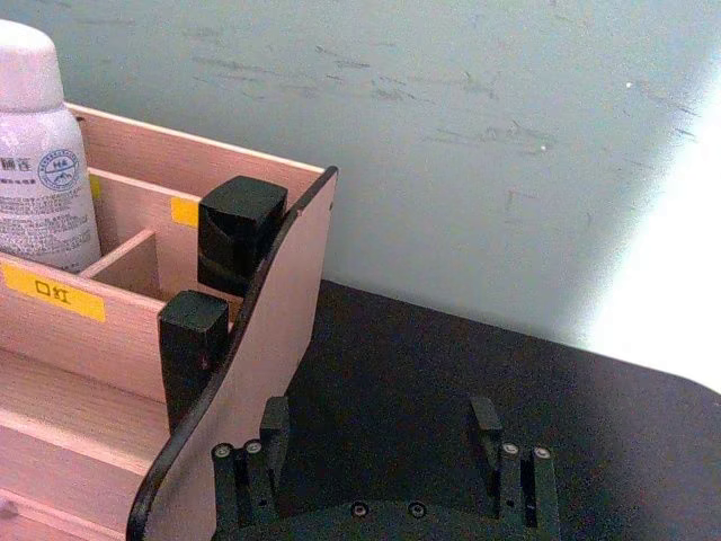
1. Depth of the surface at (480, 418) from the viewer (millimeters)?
That's 149 millimeters.
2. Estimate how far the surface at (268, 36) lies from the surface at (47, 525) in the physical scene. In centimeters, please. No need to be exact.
I'd say 32 centimeters.
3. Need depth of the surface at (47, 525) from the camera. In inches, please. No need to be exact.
That's 8 inches.
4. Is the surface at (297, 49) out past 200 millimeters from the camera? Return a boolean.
true
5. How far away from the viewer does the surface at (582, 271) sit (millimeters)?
Somewhere near 366 millimeters.
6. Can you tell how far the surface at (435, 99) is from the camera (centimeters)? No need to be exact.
The camera is 32 centimeters from the surface at (435, 99).
